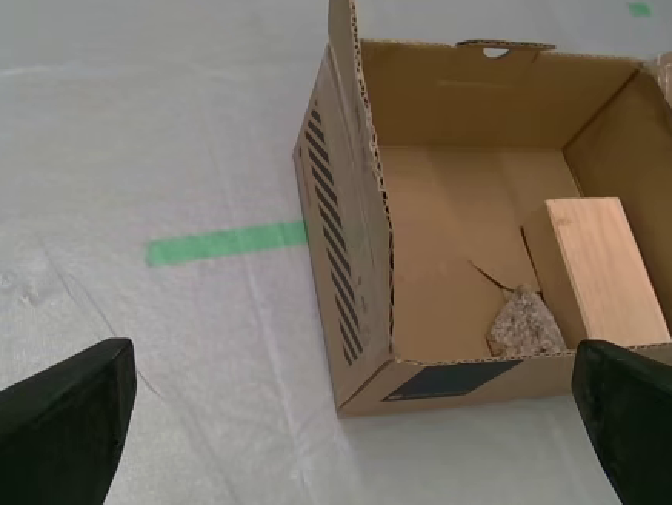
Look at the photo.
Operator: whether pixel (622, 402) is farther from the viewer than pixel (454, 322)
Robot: nope
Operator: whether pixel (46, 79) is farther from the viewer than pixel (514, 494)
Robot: yep
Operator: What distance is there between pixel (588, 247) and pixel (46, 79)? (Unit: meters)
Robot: About 0.398 m apart.
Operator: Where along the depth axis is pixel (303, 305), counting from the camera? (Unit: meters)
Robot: The depth is 0.393 m.
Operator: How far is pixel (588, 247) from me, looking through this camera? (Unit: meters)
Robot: Looks like 0.415 m.
